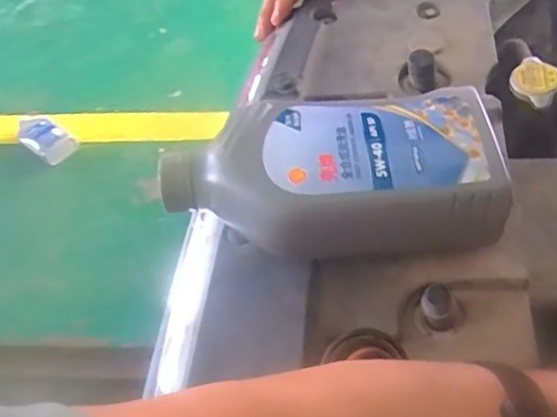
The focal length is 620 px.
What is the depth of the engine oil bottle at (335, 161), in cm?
41.3
